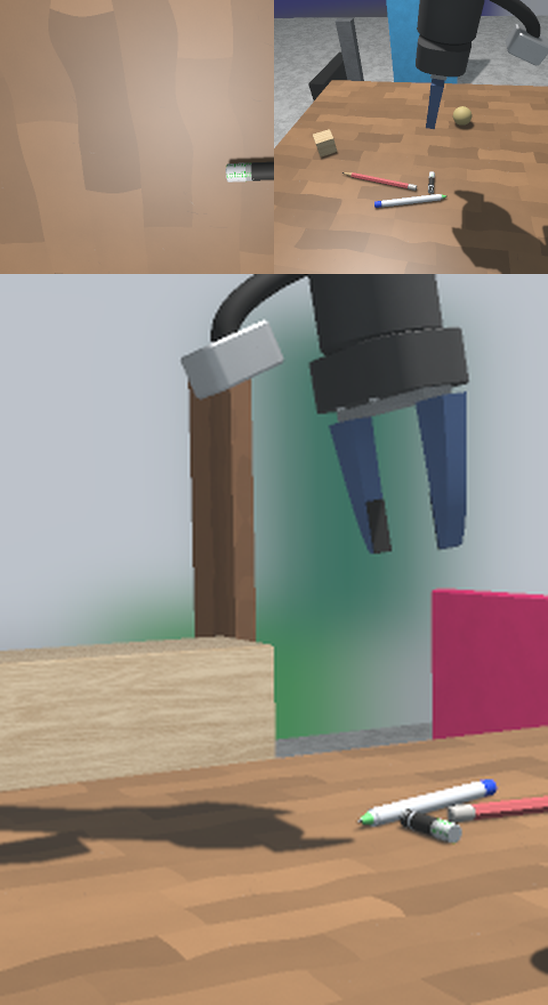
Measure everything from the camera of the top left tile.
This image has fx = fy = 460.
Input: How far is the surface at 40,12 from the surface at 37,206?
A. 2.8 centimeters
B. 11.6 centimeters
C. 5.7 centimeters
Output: B
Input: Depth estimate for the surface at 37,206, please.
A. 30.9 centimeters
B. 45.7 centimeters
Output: A
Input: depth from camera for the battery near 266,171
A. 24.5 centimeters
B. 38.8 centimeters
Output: A
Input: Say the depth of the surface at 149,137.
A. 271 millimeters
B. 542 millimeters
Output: A
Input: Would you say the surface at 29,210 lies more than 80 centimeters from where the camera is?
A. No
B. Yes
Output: A
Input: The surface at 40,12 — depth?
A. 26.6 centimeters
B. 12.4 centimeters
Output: A
